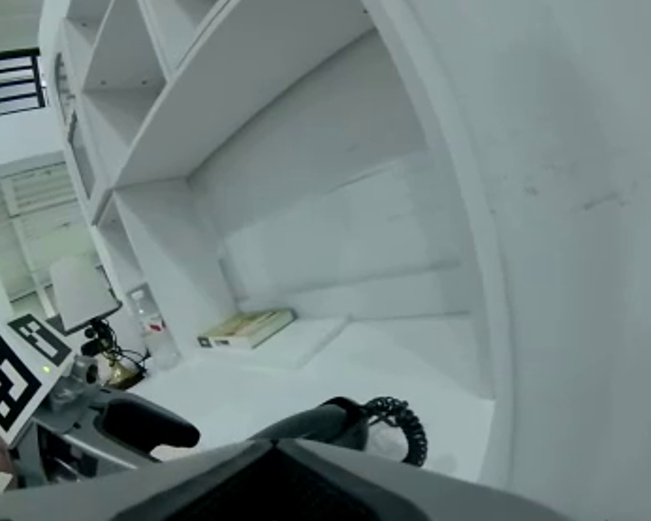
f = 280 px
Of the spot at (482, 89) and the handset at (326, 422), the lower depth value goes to the handset at (326, 422).
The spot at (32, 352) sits 5.1 inches from the camera.
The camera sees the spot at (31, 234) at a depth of 82.8 inches.
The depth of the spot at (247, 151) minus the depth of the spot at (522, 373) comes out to 6.6 inches.
